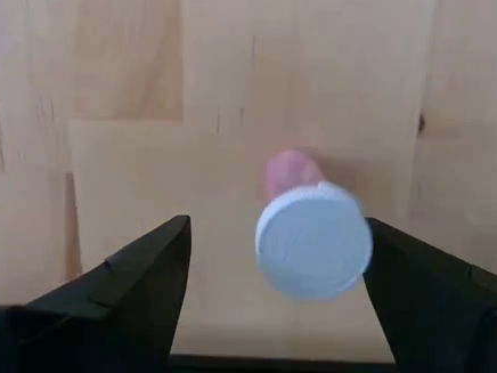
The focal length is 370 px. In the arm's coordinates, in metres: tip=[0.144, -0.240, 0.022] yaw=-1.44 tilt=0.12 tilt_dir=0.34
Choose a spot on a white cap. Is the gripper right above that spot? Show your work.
White cap: at (314, 242)
Where the gripper would land: (281, 235)
Gap right in the image ≈ 0.006 m
Gap up in the image ≈ 0.008 m
Image right, in the arm's axes = (cos(yaw), sin(yaw)) = (cos(-1.44), sin(-1.44)) = (0.130, -0.991)
Image up, in the arm's axes = (-sin(yaw), cos(yaw)) = (0.991, 0.130)
Move = gap right × image right + gap up × image up = 0.006 × (0.130, -0.991) + 0.008 × (0.991, 0.130) = (0.009, -0.005) m
Goal = tip + move = (0.144, -0.240) + (0.009, -0.005) = (0.153, -0.245) m
Distance to move = √(0.009² + (-0.005)²) = 0.010 m
Lined up (within 0.02 m)? 0.010 < 0.02, so yes
